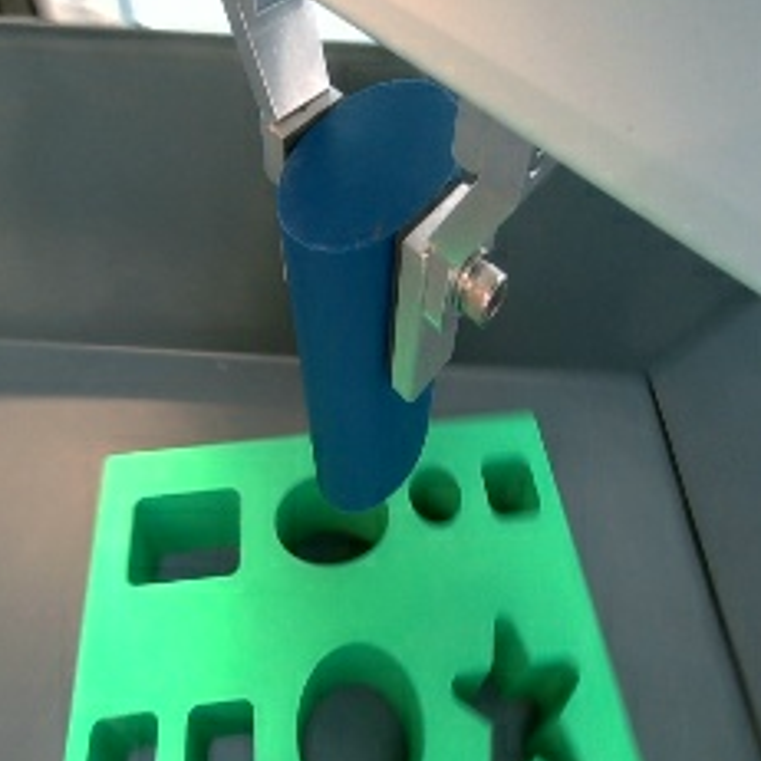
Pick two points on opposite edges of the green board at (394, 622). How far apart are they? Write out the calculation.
Physical size ≈ 22.9 cm
Opposite edges: (84, 622), (594, 622)
Size in the image = 594 − 84 = 510 px
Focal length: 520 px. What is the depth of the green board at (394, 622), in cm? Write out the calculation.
Distance from the camera = focal length × physical size ÷ size in the image = 520 × 22.9 ÷ 510 = 23.3 cm
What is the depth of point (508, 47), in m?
0.070
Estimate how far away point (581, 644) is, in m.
0.228
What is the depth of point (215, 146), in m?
0.286
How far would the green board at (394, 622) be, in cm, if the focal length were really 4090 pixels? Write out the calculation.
Distance from the camera = focal length × physical size ÷ size in the image = 4090 × 22.9 ÷ 510 = 183.6 cm
